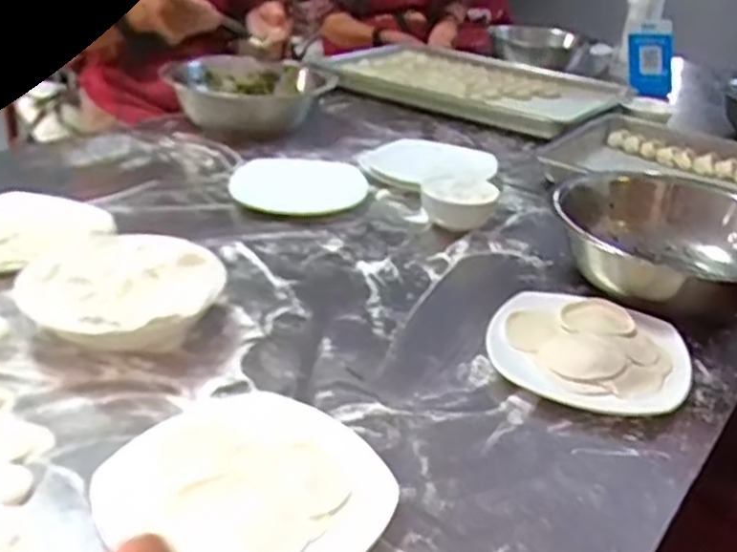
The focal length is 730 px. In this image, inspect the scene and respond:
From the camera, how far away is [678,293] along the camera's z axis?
2.376 ft

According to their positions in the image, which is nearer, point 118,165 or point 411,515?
point 411,515

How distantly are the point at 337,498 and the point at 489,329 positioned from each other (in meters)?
0.274

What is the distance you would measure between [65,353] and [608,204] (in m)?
0.639

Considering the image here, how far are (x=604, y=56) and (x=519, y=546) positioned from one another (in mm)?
1916

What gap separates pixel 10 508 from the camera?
0.479 m

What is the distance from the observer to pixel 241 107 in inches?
45.39

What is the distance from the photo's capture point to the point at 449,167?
3.397 feet

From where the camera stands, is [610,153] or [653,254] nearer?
[653,254]

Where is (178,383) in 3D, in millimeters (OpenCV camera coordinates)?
(-158, 90, 611)

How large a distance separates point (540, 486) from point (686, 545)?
215mm

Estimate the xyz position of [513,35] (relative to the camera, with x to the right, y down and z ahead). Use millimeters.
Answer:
(356, -589, 1776)

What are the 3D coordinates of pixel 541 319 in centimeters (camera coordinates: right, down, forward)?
(17.2, 4.3, 72.0)

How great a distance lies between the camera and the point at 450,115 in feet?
4.396

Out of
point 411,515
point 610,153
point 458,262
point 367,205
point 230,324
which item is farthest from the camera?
point 610,153

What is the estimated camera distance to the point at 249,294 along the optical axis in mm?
752

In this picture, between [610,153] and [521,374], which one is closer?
[521,374]

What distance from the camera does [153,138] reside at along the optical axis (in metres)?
1.125

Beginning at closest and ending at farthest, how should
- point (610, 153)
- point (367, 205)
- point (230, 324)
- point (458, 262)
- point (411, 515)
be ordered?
point (411, 515)
point (230, 324)
point (458, 262)
point (367, 205)
point (610, 153)

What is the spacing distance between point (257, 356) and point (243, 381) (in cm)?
3.8

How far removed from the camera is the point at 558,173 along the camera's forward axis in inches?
42.35

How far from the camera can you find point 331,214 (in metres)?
0.991

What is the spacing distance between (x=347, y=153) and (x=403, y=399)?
24.60 inches
